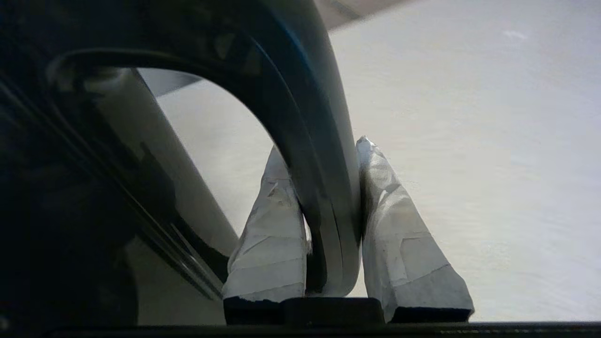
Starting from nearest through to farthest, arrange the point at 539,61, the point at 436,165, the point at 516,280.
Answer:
the point at 516,280 < the point at 436,165 < the point at 539,61

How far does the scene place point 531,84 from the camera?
414 mm

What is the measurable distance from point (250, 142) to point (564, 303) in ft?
1.106

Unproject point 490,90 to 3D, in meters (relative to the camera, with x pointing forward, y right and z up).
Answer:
(0.409, 0.257, 0.108)

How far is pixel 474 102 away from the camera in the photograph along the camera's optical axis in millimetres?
395

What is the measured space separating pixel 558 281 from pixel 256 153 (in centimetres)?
31.6

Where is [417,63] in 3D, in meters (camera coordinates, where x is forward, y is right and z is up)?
(0.450, 0.172, 0.160)

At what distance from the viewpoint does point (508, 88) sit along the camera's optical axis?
41.0cm

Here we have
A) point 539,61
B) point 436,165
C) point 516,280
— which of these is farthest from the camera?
point 539,61

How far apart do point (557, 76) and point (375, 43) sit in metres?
0.260

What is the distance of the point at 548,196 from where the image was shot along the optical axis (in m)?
0.309

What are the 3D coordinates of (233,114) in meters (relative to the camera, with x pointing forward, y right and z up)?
(0.400, -0.091, 0.074)

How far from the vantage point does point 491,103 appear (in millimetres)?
394

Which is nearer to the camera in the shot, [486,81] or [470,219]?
[470,219]

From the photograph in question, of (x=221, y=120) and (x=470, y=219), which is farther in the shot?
(x=221, y=120)

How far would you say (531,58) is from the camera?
0.447 m

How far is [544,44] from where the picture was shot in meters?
0.467

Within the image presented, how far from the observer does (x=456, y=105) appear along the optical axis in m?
0.393

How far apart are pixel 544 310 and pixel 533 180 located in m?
0.137

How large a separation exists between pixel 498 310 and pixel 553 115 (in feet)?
0.903

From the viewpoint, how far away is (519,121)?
0.374 m

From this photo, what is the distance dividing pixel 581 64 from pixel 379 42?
0.961ft

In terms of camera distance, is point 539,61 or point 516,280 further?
point 539,61
